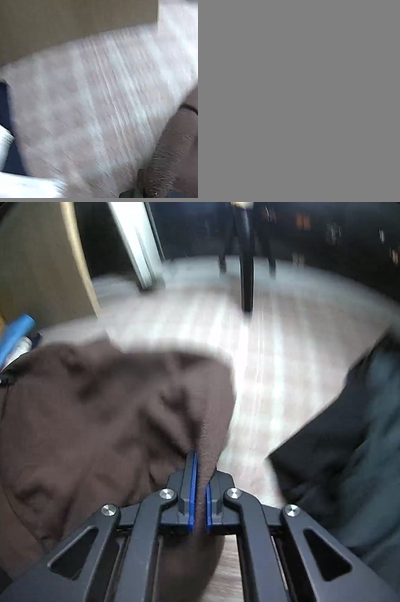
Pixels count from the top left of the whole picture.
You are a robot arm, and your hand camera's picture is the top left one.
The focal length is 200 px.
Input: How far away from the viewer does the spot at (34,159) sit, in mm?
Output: 173 mm
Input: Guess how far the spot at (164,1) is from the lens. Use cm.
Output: 26.9 cm
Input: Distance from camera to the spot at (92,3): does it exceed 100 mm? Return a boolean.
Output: true
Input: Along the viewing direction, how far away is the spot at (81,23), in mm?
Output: 249 mm
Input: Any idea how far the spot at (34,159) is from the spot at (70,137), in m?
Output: 0.041 m
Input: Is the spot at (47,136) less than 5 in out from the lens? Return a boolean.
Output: false
